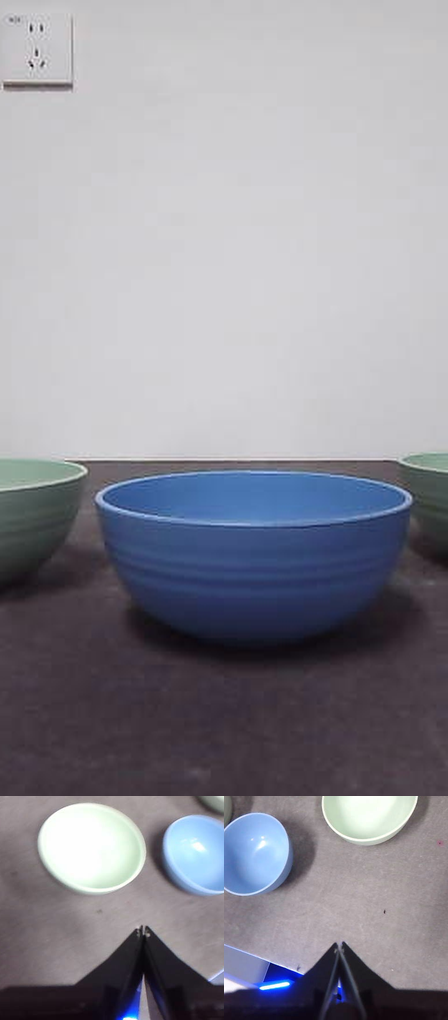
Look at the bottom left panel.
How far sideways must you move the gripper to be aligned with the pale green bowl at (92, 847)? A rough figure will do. About 0.08 m to the left, I think.
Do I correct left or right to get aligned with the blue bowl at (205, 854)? Should be right.
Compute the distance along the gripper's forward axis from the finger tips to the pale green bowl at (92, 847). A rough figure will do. 0.27 m from the fingertips.
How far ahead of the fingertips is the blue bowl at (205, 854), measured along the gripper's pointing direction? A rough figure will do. Close to 0.33 m.
